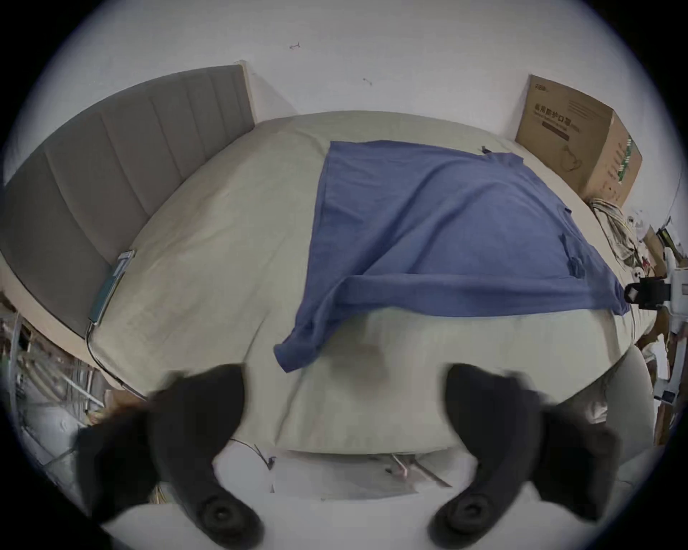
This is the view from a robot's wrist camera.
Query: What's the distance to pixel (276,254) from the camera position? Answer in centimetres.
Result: 22.5
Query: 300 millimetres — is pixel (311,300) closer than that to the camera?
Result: Yes.
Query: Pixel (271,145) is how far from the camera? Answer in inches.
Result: 19.3
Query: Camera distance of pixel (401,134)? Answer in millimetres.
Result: 511
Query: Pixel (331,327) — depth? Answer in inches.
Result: 6.4
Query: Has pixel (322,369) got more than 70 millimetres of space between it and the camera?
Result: Yes.
